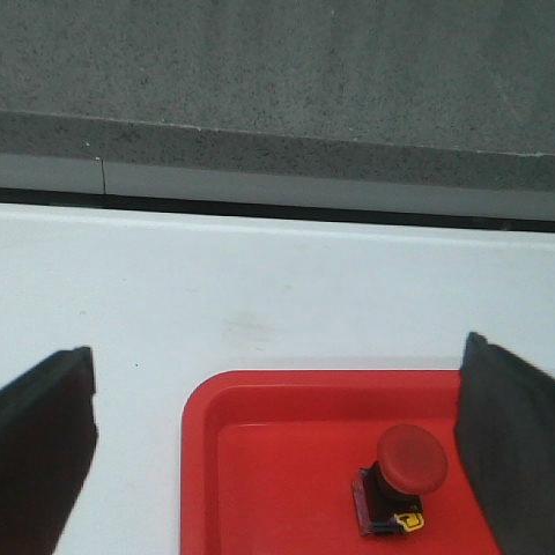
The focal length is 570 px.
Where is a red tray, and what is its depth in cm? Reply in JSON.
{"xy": [276, 442], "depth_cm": 38.2}
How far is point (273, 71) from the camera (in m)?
0.548
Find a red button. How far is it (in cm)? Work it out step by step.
Position in the image: (412, 459)
Edges: (412, 424), (412, 494)
Size in pixels = 494 − 424 = 70 px
True size ≈ 3.7 cm
Depth = focal length × true size ÷ size in pixels = 570 × 3.7 ÷ 70 = 30.1 cm
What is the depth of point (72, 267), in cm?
46.7
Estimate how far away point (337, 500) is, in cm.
36.1
